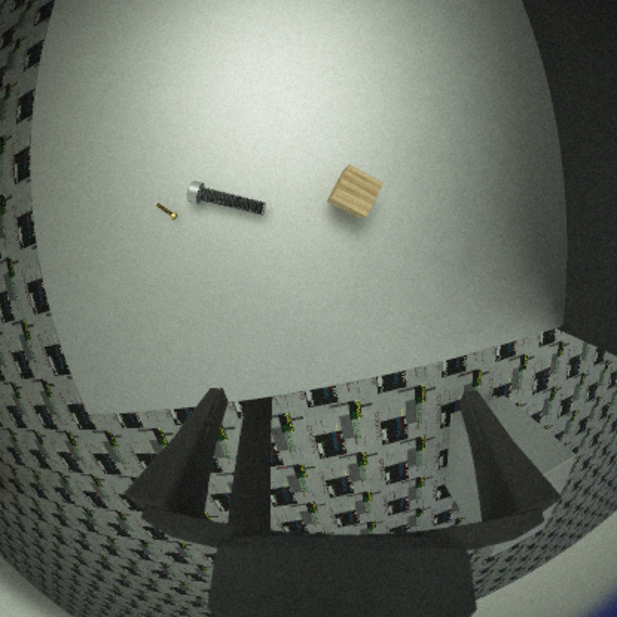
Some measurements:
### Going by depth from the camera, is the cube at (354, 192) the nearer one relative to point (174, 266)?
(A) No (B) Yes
B

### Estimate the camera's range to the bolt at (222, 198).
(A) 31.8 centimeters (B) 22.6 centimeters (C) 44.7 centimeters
A

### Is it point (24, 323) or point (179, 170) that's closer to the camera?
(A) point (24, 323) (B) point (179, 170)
B

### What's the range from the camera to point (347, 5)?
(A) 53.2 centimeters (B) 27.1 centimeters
B

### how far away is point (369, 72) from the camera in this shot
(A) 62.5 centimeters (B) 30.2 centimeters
B

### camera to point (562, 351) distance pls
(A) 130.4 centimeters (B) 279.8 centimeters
A

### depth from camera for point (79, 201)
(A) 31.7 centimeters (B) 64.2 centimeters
A

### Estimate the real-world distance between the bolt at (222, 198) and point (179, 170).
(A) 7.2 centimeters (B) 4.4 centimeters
A

